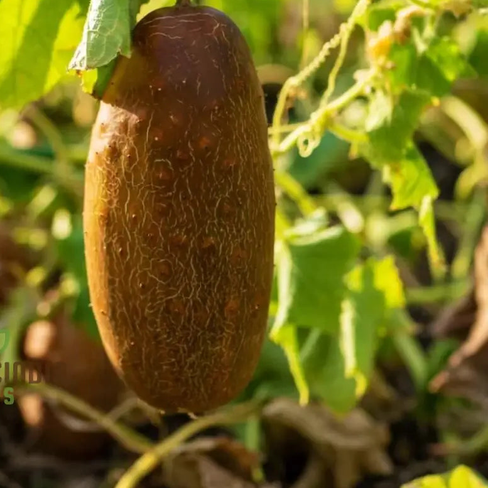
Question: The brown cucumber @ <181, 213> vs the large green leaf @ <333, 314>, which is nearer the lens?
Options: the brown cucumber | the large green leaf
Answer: the brown cucumber

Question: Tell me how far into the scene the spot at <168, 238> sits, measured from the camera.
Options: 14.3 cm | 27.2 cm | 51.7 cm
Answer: 51.7 cm

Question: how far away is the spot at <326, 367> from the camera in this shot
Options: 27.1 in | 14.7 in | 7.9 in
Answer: 27.1 in

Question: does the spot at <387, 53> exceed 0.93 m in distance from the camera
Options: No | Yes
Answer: No

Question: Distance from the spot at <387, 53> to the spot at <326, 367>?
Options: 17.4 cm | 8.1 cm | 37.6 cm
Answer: 17.4 cm

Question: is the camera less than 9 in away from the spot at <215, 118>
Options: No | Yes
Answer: No

